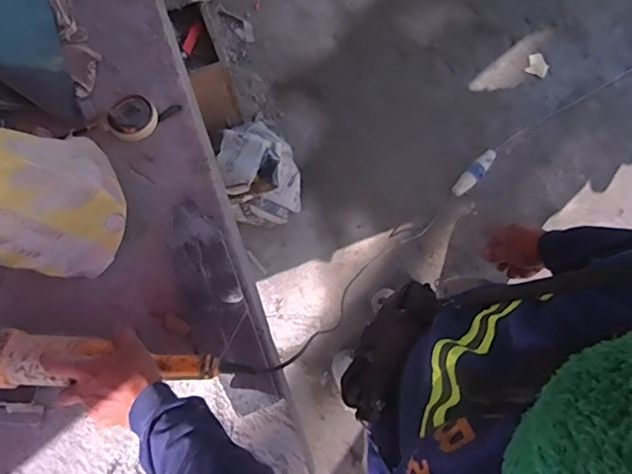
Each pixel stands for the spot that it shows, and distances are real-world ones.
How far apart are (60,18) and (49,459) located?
0.744 m

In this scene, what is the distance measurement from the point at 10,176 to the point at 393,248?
1.152 m

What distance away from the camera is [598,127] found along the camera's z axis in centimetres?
169.9

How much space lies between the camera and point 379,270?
5.070 ft

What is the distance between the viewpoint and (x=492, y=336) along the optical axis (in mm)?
406

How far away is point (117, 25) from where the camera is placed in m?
0.886

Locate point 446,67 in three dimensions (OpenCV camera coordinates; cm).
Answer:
(46.3, -60.3, 175.4)

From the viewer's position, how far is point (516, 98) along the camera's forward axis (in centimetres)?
171.7

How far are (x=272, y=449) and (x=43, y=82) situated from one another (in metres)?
0.701

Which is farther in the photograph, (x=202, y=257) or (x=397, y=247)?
(x=397, y=247)

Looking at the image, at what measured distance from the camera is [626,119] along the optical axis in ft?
5.631

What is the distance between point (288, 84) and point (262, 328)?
3.801ft

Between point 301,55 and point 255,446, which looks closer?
point 255,446

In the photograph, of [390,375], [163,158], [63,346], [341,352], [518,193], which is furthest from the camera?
[518,193]

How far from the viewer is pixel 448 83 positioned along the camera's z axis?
1.721 metres

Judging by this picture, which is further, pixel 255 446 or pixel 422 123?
pixel 422 123

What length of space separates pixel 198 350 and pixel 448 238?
104.4 cm

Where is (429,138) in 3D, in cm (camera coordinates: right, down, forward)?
(37.6, -33.3, 167.2)

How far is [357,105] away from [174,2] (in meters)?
0.683

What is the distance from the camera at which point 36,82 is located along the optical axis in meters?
0.821

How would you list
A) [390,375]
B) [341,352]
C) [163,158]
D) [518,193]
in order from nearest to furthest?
[390,375], [163,158], [341,352], [518,193]

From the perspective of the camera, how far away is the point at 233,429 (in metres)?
0.709

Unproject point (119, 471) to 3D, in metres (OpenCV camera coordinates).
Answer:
(-0.270, 0.320, 0.703)
